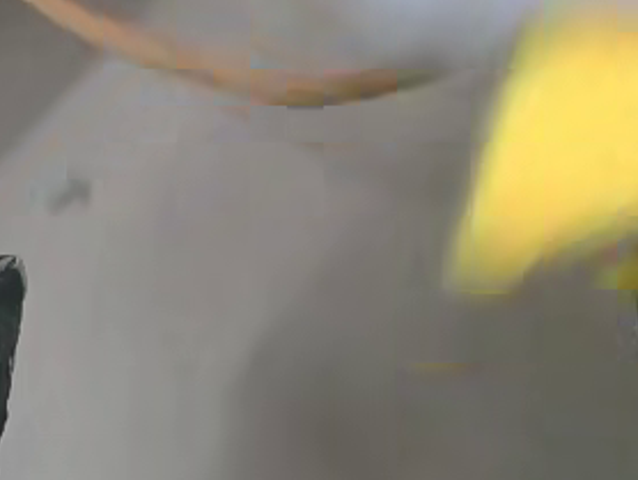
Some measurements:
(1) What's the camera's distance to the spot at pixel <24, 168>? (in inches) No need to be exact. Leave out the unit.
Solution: 6
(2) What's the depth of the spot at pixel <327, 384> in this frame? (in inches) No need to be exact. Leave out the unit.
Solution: 5
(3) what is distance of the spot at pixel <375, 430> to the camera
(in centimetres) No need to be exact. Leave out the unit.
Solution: 11
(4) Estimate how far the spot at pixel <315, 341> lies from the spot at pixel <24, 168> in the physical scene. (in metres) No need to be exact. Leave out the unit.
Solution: 0.07
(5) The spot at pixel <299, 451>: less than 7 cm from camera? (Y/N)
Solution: N.
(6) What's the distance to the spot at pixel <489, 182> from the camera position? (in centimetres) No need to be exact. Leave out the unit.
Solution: 8
